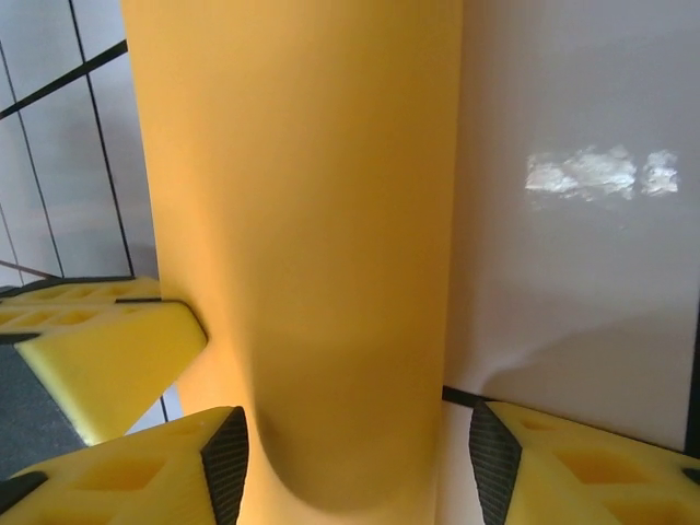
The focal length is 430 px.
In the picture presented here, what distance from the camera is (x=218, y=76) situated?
84 millimetres

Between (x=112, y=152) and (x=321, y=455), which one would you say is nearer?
(x=321, y=455)

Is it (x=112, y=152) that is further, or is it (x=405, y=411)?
(x=112, y=152)

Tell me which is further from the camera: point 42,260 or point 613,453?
point 42,260

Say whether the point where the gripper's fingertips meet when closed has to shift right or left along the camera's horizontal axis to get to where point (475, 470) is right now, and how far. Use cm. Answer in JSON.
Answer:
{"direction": "right", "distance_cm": 2.4}

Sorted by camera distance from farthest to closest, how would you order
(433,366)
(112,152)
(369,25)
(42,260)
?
(42,260) > (112,152) > (433,366) > (369,25)

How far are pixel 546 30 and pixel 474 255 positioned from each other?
0.040 m

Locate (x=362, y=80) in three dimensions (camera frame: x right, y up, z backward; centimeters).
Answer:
(0.2, 3.0, -6.9)

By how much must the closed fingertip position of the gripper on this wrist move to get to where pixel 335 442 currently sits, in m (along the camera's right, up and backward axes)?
(-0.005, -0.004, -0.001)

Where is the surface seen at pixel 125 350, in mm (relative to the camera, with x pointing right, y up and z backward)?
(-57, -21, -110)

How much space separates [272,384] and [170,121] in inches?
2.56

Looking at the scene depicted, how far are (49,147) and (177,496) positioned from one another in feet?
0.737

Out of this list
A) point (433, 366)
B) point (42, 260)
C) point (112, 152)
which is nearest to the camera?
point (433, 366)

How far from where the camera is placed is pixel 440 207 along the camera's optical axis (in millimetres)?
78

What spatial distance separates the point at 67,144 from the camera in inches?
8.02

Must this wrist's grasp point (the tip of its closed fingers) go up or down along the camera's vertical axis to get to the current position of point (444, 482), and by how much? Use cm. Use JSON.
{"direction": "down", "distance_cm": 1.9}

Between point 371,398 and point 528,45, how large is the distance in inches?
2.76

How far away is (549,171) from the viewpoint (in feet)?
0.241

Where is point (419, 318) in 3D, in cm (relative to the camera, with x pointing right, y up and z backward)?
(1.3, -1.0, -8.2)

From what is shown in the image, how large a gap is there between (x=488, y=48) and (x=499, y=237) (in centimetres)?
3.4

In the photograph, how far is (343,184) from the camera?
75 millimetres

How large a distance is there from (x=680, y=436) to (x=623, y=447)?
0.038 feet

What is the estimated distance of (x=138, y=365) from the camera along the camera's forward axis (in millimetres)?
111

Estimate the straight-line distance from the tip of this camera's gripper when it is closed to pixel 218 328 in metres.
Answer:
0.046

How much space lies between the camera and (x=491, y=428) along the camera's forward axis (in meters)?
0.080

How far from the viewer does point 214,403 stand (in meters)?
0.128

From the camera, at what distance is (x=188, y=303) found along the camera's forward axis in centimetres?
12.1
